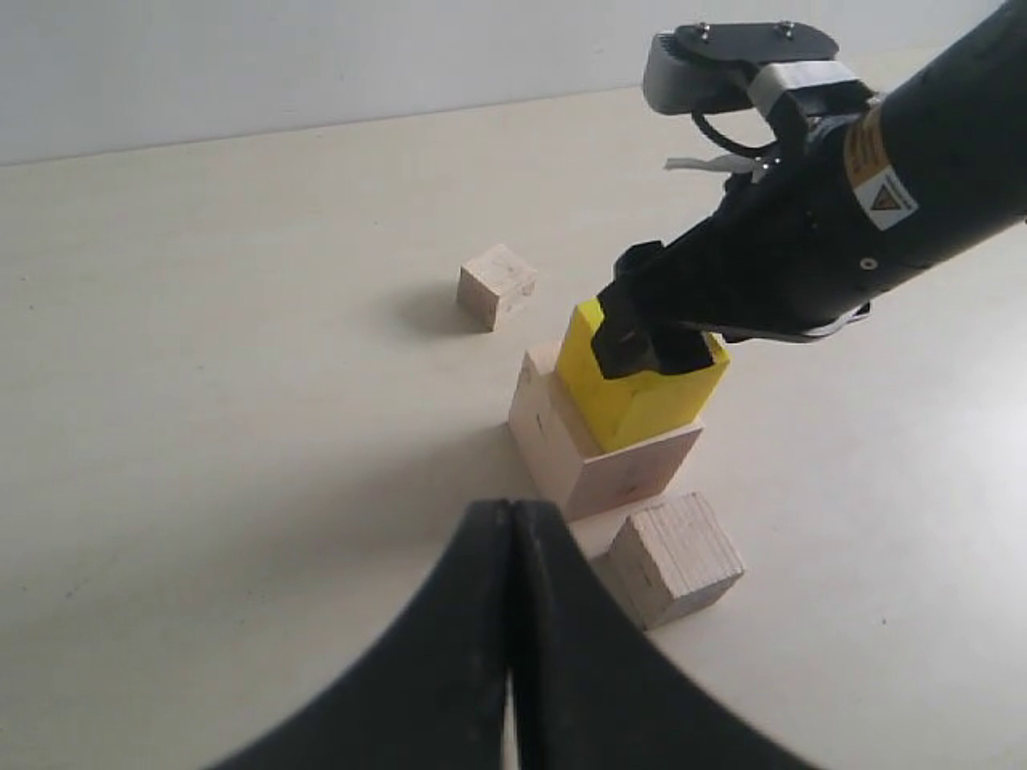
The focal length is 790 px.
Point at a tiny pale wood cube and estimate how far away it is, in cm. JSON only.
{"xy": [498, 279], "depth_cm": 55.2}
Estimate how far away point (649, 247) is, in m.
0.363
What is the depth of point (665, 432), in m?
0.438
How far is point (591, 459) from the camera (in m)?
0.427
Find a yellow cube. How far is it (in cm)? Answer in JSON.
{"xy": [629, 409], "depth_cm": 39.6}
